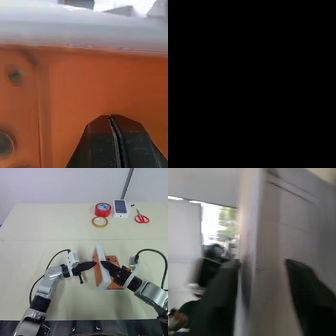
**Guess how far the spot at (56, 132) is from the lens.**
about 10.3 cm

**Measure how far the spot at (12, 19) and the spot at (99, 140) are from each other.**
about 5.1 cm

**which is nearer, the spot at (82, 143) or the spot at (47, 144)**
the spot at (82, 143)

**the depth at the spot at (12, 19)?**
about 9.4 cm

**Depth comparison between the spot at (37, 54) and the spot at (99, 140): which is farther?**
the spot at (37, 54)

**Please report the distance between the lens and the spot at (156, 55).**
about 8.8 cm

